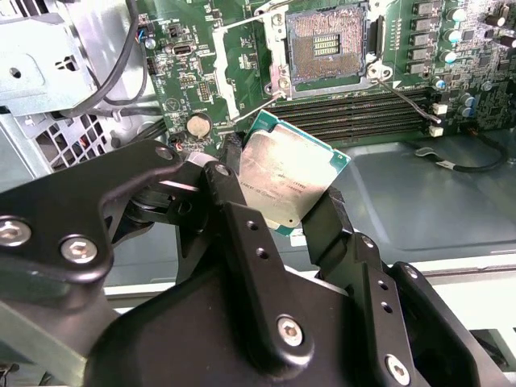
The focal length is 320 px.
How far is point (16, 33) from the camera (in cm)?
16.8
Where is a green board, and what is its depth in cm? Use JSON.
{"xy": [189, 89], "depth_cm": 26.6}
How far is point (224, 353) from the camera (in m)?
0.062
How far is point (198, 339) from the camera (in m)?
0.062
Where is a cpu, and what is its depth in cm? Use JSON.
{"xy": [286, 181], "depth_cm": 14.6}
